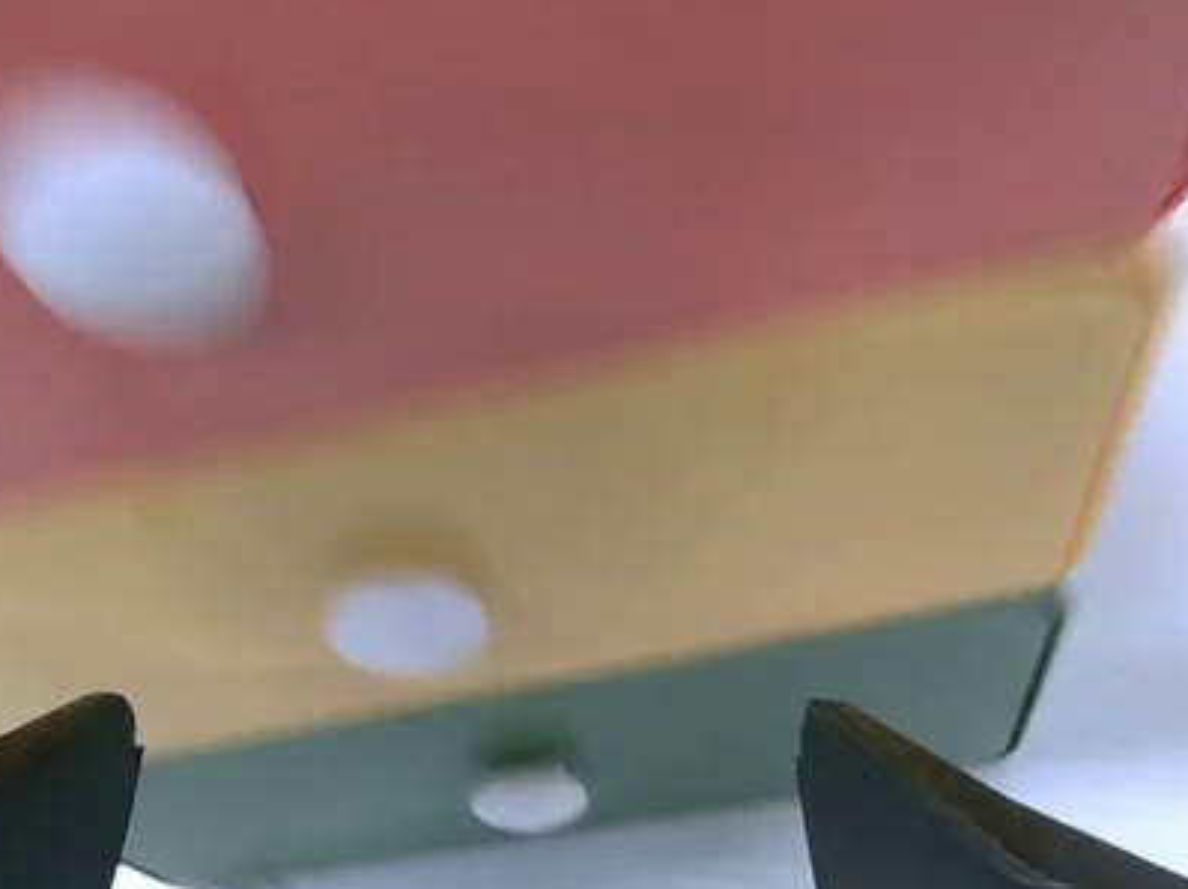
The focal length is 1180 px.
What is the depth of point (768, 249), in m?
0.10
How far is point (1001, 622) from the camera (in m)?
0.17
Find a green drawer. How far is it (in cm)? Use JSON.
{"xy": [691, 735], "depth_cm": 20.5}
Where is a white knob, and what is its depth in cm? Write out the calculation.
Pixel: (105, 198)
Edges: (2, 96), (238, 332)
Apparent size = √((238 - 2)² + (332 - 96)²) = 334 px
Physical size ≈ 2.6 cm
Distance = focal length · physical size / apparent size = 1180 · 2.6 / 334 = 9.2 cm
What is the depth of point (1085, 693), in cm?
24.2
